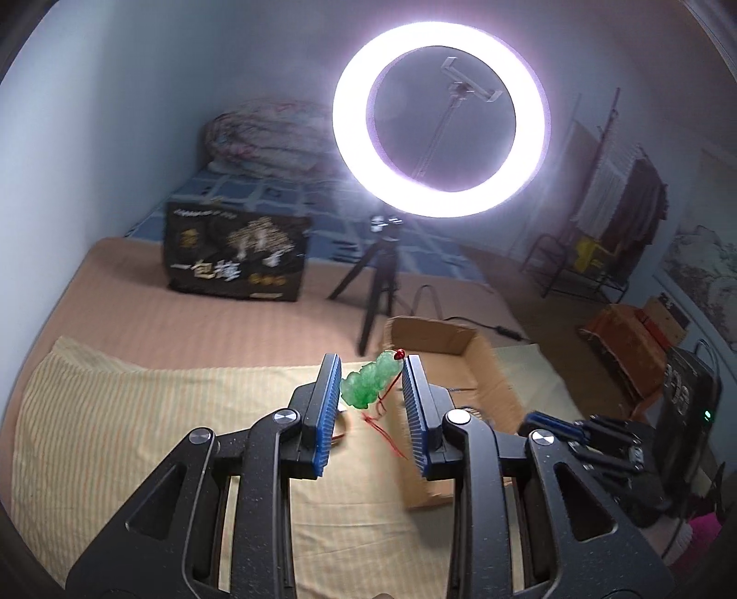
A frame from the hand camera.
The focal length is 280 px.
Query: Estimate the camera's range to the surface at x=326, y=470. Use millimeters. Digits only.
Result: 253
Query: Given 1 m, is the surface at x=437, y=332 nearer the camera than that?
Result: Yes
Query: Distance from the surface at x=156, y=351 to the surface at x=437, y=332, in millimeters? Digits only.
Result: 407
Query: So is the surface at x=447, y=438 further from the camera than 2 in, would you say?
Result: Yes
